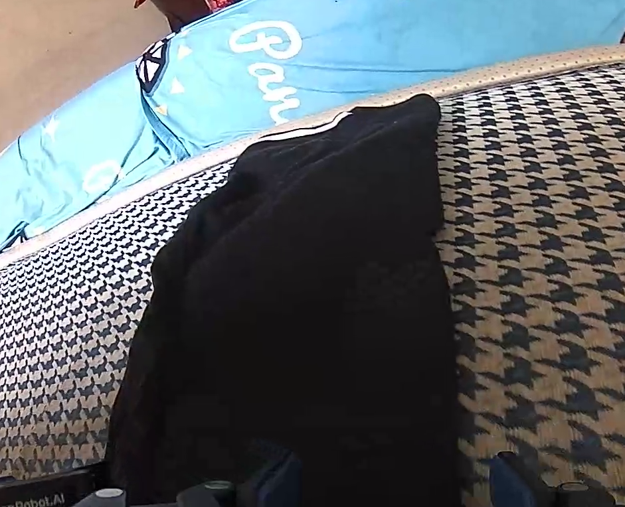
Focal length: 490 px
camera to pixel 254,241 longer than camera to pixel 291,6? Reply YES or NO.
NO.

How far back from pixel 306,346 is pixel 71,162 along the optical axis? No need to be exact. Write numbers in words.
Forty-three centimetres.

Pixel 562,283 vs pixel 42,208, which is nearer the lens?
Pixel 562,283.

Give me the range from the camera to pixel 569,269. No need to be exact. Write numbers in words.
Twenty-two centimetres.

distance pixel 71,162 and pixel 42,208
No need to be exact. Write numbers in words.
Ten centimetres.

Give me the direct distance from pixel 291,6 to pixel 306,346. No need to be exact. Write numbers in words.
Forty-four centimetres.

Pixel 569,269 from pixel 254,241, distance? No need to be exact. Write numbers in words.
Nineteen centimetres.

